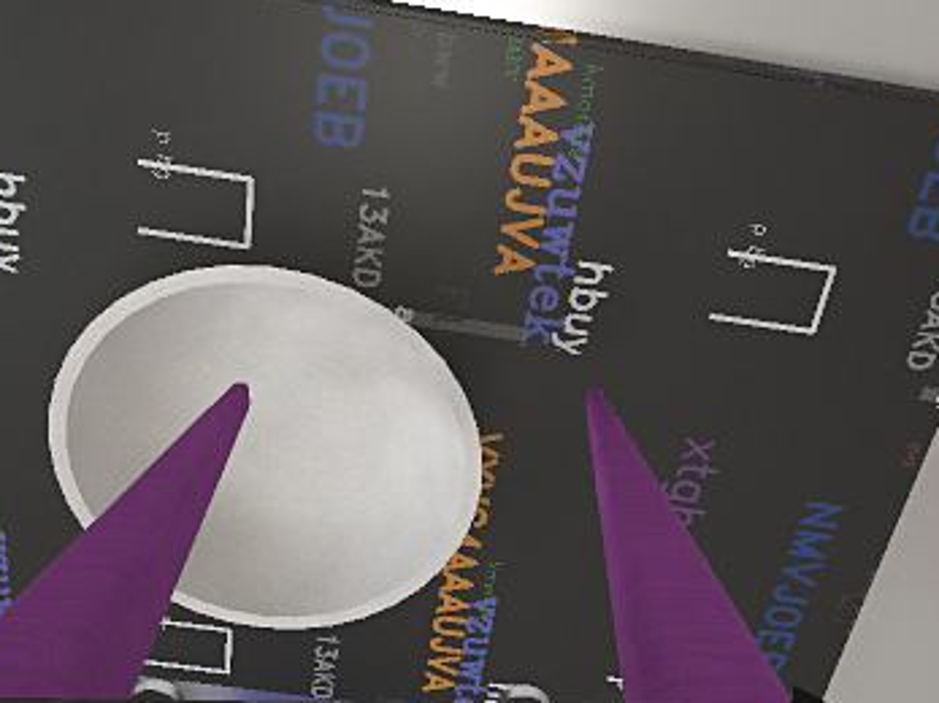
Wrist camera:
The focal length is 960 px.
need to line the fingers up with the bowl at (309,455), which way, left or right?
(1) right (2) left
(2)
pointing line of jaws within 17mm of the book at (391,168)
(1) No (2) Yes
(1)
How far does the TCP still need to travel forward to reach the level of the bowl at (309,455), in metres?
0.009m
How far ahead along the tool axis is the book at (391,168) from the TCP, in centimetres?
1.4cm
